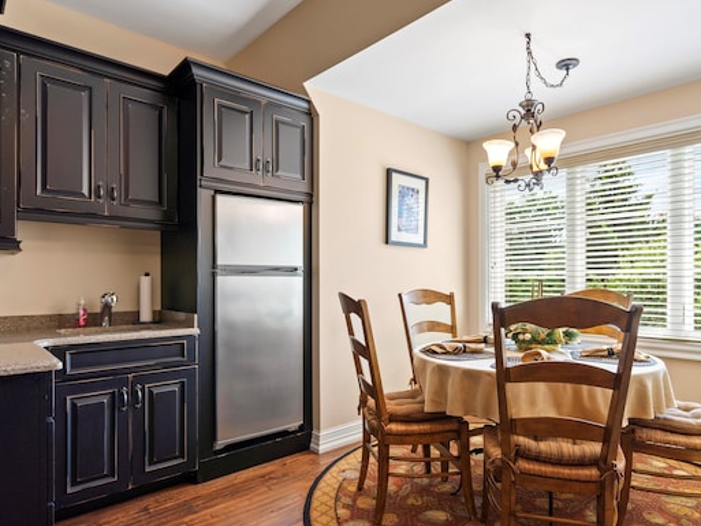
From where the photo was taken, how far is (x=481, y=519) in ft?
6.71

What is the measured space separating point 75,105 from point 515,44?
2578 millimetres

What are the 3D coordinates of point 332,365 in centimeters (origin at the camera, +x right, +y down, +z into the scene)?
(-13, 77, 325)

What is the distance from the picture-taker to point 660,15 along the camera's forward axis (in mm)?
2283

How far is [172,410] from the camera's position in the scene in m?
2.62

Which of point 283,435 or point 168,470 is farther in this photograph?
point 283,435

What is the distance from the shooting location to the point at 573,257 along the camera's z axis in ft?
11.8

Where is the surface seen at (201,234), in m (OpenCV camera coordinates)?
(-0.90, -0.17, 2.76)

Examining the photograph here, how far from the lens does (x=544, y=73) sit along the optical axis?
2956 millimetres

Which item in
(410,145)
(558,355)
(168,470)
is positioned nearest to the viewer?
(558,355)

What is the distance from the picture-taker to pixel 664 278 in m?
3.07

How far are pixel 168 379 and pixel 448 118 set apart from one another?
119 inches

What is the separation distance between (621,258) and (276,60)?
3073 mm

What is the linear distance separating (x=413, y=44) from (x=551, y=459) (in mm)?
2371

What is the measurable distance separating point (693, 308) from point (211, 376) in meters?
3.35

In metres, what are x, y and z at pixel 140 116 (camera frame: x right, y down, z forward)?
(-1.29, -0.90, 2.85)

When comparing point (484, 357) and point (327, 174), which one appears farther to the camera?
point (327, 174)

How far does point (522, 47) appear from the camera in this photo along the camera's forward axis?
2641 millimetres

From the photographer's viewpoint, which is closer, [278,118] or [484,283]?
[278,118]

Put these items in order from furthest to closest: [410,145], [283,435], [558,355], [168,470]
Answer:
[410,145] > [283,435] > [168,470] > [558,355]

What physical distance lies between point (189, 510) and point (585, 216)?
11.6 ft

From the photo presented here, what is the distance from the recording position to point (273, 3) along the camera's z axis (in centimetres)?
311

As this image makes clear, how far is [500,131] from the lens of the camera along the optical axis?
13.5 ft
